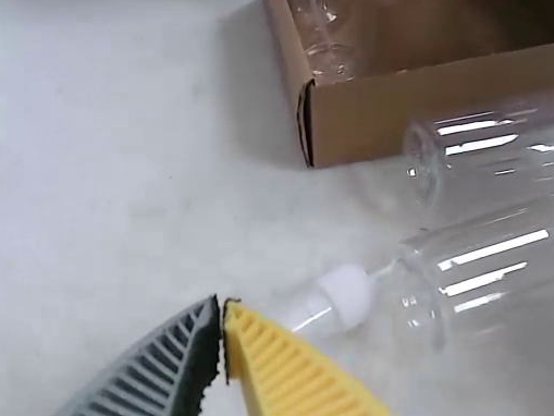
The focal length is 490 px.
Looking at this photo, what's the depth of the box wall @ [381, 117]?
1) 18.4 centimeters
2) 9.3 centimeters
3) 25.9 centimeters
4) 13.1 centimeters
3
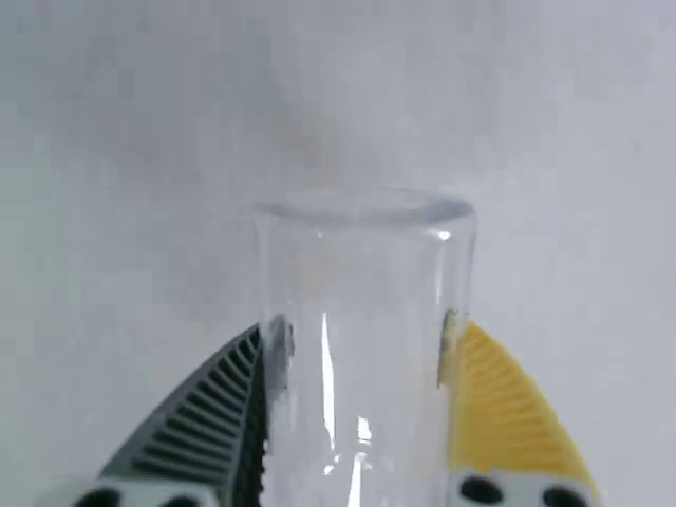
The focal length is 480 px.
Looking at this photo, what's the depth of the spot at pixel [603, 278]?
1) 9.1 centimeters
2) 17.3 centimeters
2
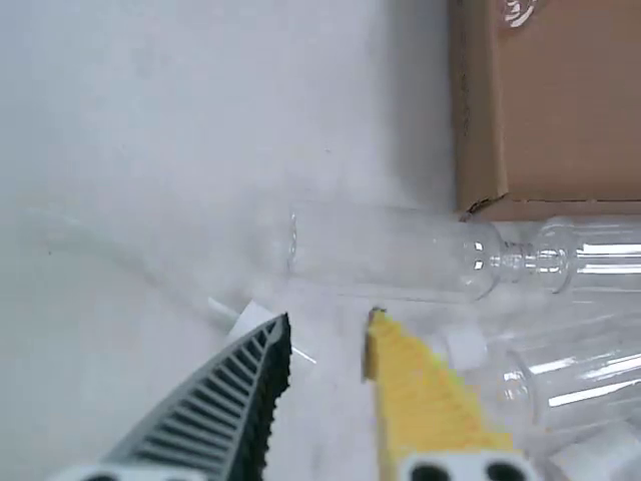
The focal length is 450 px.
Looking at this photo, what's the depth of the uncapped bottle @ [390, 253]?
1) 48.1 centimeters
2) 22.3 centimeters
2
